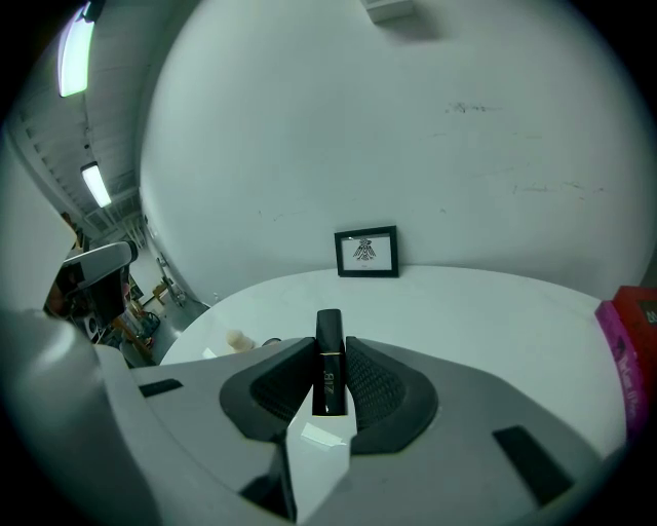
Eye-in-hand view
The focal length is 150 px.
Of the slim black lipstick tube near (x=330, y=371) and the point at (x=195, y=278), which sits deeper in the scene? I'd go with the point at (x=195, y=278).
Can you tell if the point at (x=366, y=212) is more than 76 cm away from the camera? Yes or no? no
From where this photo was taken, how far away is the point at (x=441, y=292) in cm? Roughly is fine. It's about 25 cm away.
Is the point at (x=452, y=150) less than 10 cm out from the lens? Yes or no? no
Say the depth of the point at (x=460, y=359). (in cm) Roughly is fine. Roughly 15 cm.
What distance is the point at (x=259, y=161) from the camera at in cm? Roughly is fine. The depth is 37 cm.
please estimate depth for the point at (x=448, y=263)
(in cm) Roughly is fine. It's roughly 30 cm from the lens.
